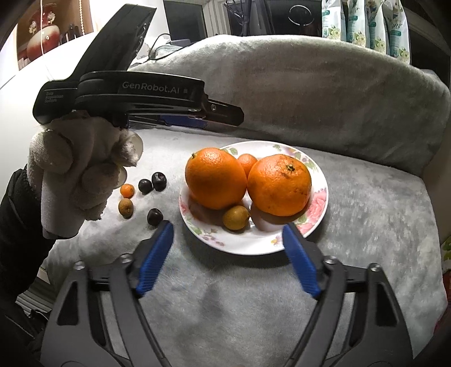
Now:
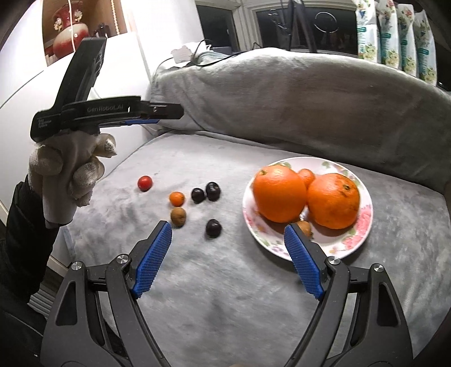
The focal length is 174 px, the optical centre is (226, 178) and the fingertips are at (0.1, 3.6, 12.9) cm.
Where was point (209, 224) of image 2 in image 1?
[149, 213]
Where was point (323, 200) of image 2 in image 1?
[261, 182]
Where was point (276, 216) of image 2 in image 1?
[210, 202]
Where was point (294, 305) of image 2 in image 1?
[232, 301]
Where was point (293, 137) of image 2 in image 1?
[246, 122]
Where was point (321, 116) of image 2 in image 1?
[272, 98]
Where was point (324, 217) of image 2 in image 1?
[264, 203]
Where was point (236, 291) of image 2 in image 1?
[171, 282]
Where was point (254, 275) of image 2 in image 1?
[190, 265]
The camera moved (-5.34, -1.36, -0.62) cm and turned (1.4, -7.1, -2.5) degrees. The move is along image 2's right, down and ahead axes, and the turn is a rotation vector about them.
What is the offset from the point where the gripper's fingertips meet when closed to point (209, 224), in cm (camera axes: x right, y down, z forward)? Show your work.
Same point in image 1: (149, 213)
Lens distortion: too large to triangulate
Depth: about 22.6 cm
Right of the camera: about -2.3 cm
Down from the camera: about 6.2 cm
Offset = (right, down, depth) - fingertips = (-2.3, 6.2, 22.6) - (0.1, 3.6, 12.9) = (-2.4, 2.6, 9.7) cm
Between the fingers? no
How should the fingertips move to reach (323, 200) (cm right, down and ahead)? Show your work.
Same point in image 1: (261, 182)
Lens distortion: too large to triangulate
Depth: about 17.2 cm
Right of the camera: about 10.9 cm
Down from the camera: about 2.4 cm
Offset = (right, down, depth) - fingertips = (10.9, 2.4, 17.2) - (0.1, 3.6, 12.9) = (10.8, -1.2, 4.3) cm
Between the fingers? no
